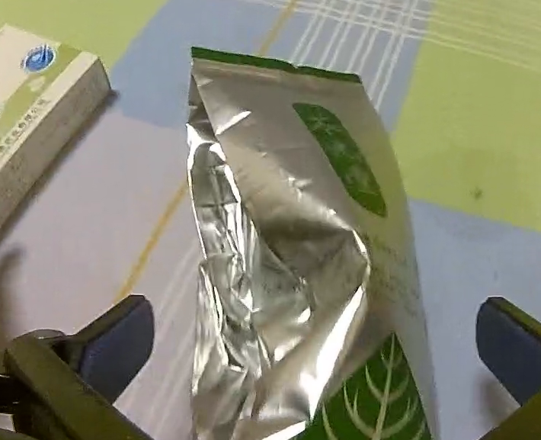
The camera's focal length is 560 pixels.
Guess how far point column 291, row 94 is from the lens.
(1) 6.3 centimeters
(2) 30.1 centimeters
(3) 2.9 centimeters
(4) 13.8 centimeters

(4)

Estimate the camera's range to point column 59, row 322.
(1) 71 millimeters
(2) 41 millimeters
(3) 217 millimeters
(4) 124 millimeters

(3)

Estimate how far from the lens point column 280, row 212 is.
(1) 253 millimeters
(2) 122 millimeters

(2)

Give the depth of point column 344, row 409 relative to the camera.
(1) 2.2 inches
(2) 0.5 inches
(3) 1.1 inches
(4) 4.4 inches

(4)

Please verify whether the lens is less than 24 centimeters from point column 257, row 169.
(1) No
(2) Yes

(2)

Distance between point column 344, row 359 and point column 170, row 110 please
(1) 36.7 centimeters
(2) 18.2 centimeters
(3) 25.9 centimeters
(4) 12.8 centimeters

(2)

